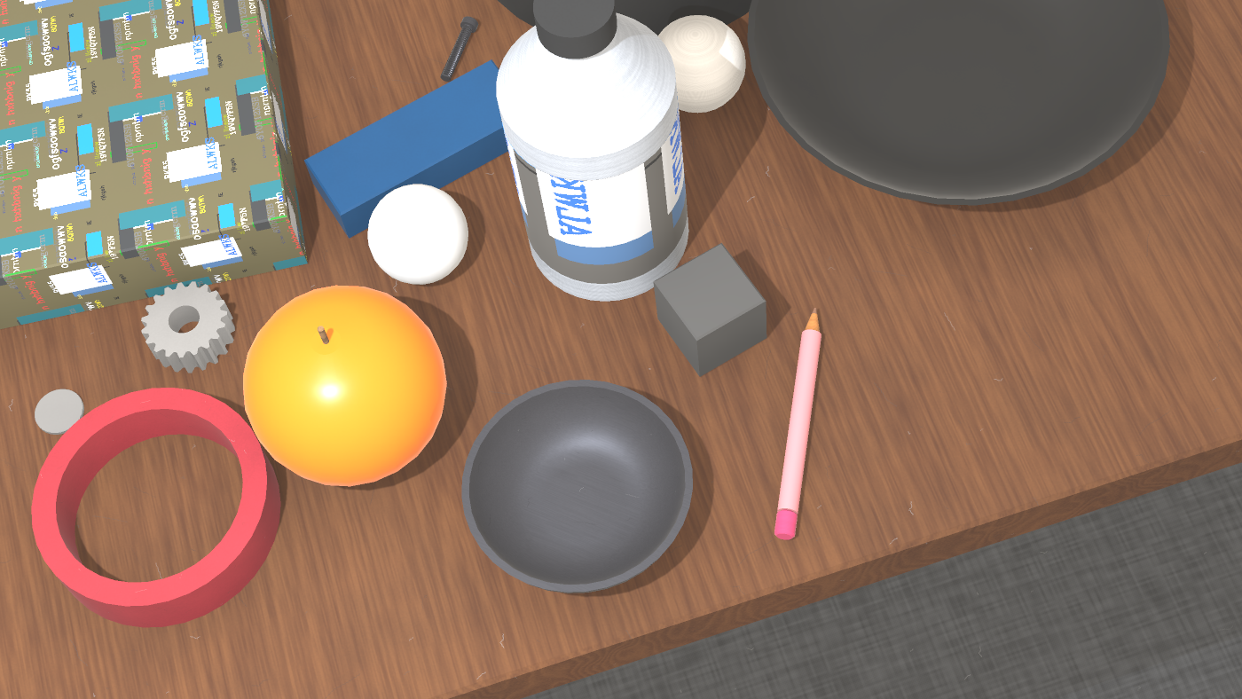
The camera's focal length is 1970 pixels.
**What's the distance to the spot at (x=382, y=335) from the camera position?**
Approximately 76.3cm.

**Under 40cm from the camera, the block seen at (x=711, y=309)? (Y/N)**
N.

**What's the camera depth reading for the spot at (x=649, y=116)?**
74.8cm, roughly.

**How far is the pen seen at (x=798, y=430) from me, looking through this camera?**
The camera is 79.9cm from the pen seen at (x=798, y=430).

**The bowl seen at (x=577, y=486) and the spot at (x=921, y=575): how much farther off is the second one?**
Approximately 97.0cm.

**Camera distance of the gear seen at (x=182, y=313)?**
Roughly 84.7cm.

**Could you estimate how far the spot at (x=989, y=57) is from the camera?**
Looks like 88.3cm.

